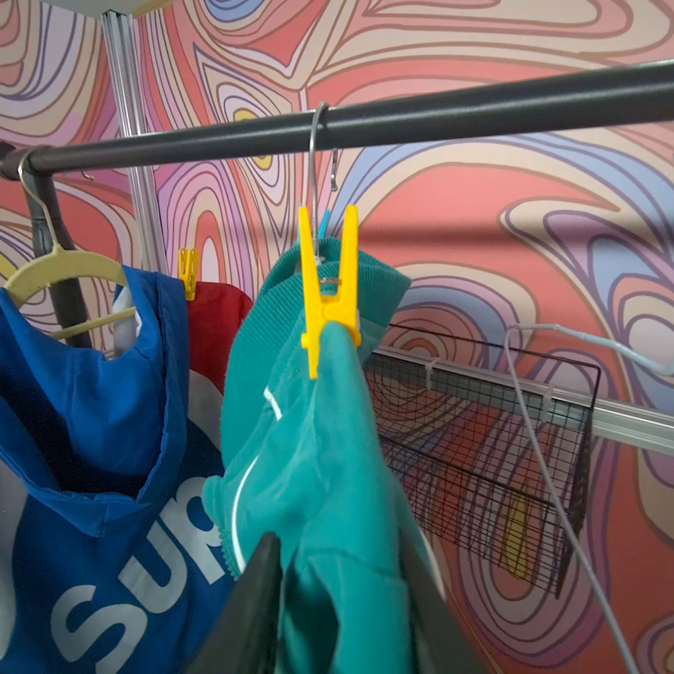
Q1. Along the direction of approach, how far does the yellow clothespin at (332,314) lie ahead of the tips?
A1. Ignoring sideways offset, the yellow clothespin at (332,314) is ahead of the fingertips along the gripper's pointing direction by 76 millimetres.

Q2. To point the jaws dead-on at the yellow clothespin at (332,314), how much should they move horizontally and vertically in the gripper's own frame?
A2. Aligning the claw with the yellow clothespin at (332,314) in the gripper's own frame takes 1 millimetre to the left and 28 millimetres up.

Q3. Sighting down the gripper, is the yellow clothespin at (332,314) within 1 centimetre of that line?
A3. no

